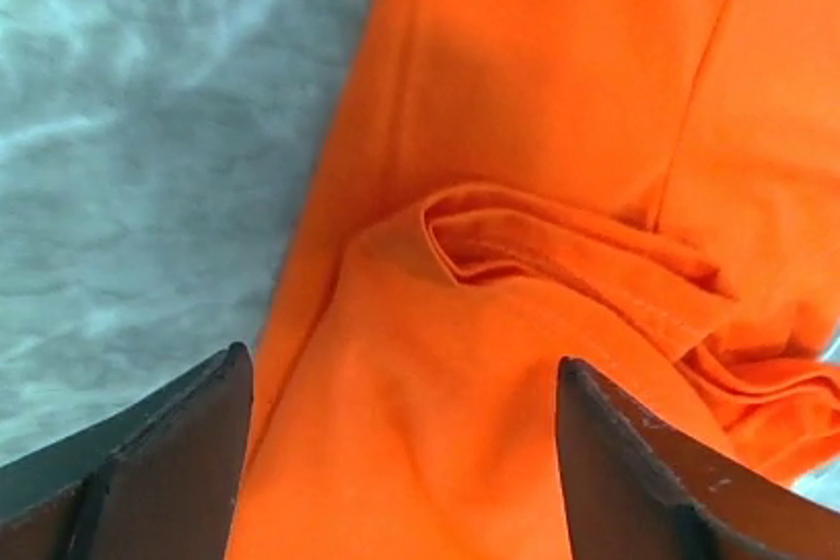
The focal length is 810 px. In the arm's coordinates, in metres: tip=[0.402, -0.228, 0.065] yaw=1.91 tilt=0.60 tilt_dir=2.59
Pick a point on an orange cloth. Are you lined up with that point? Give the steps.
Orange cloth: at (709, 29)
Where the gripper would land if it went straight down: (311, 260)
Error right in the picture ≈ 0.098 m
Error up in the picture ≈ 0.046 m
Picture right, in the arm's axes = (cos(yaw), sin(yaw)) = (cos(1.91), sin(1.91)) = (-0.333, 0.943)
Picture up, in the arm's axes = (-sin(yaw), cos(yaw)) = (-0.943, -0.333)
Move = error right × picture right + error up × picture up = 0.098 × (-0.333, 0.943) + 0.046 × (-0.943, -0.333) = (-0.076, 0.077) m
Target = tip + move = (0.402, -0.228) + (-0.076, 0.077) = (0.326, -0.151) m
Length of the move = √((-0.076)² + 0.077²) = 0.108 m
Lined up (within 0.02 m)? 0.108 ≥ 0.02, so no
